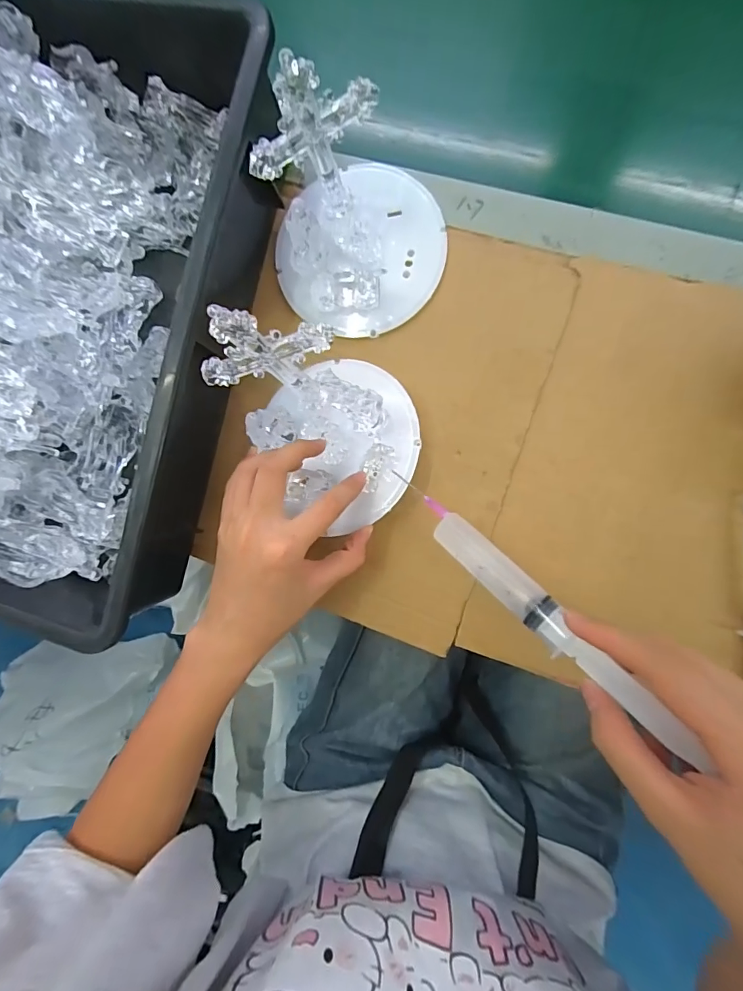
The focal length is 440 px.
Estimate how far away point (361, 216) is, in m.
0.232
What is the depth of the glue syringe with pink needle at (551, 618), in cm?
24.4
